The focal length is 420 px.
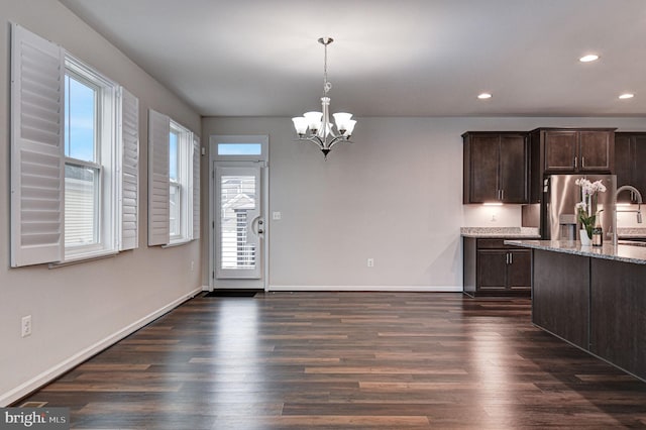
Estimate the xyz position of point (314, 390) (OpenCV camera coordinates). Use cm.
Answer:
(-5, 111, 269)

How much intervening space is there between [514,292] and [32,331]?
5.41m

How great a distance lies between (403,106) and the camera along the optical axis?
223 inches

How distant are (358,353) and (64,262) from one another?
2.27 m

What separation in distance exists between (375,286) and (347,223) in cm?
102

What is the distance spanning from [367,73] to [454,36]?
1.08 meters

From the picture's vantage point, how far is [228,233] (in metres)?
6.32

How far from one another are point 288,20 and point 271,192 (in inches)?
131

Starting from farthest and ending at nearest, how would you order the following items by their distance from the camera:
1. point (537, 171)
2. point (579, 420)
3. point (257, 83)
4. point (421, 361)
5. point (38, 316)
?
point (537, 171) > point (257, 83) > point (421, 361) > point (38, 316) > point (579, 420)

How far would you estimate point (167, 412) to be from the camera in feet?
7.83

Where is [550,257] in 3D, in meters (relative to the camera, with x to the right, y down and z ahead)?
(2.16, 0.41, 4.00)

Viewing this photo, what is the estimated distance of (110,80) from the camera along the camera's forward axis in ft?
11.7

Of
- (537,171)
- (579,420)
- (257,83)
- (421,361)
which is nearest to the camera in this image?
(579,420)

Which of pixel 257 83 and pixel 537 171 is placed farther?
pixel 537 171

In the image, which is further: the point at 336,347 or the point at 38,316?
the point at 336,347

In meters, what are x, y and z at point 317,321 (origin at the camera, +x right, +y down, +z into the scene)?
(-0.06, 1.12, 4.46)

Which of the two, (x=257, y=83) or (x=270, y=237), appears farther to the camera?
(x=270, y=237)

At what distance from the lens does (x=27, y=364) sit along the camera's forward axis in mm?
2598

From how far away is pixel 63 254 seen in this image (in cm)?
288

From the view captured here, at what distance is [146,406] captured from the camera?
2461 millimetres

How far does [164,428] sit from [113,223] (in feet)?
6.61

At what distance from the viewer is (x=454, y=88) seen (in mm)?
4863

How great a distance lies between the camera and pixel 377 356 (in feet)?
10.9
